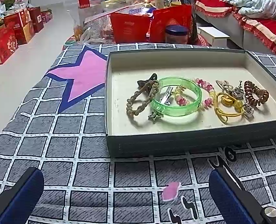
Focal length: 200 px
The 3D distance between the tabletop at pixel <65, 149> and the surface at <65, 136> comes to 2 cm.
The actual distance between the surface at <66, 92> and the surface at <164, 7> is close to 99 cm.
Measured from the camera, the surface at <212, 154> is 22 cm away.
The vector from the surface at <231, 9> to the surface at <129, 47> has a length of 151 cm.
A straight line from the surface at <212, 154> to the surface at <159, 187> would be 8 cm long.
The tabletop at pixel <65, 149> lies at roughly 23 cm from the camera.
